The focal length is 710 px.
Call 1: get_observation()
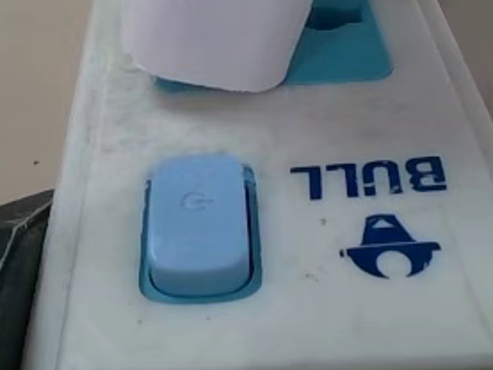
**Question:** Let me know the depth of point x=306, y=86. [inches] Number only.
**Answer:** 3.7

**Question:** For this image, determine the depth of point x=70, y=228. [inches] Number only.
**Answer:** 3.1

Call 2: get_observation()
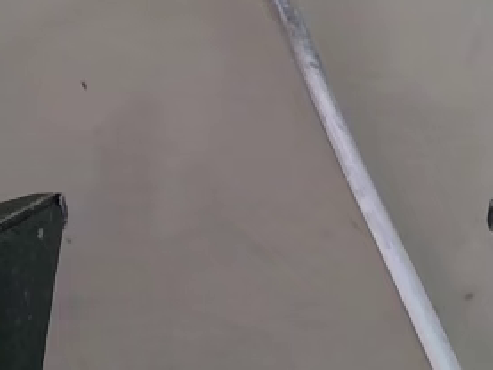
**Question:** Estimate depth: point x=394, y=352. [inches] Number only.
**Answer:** 7.7

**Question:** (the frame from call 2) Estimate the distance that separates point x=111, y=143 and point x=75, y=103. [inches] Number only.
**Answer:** 0.7

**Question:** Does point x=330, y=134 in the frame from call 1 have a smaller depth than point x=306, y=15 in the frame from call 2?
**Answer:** yes

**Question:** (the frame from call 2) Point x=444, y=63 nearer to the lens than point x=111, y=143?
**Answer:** no

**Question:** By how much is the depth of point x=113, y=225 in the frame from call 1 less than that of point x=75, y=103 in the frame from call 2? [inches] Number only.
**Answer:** 5.3

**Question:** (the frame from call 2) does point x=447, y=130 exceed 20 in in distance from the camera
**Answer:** no

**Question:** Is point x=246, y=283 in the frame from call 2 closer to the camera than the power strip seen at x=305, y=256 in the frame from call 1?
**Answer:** no

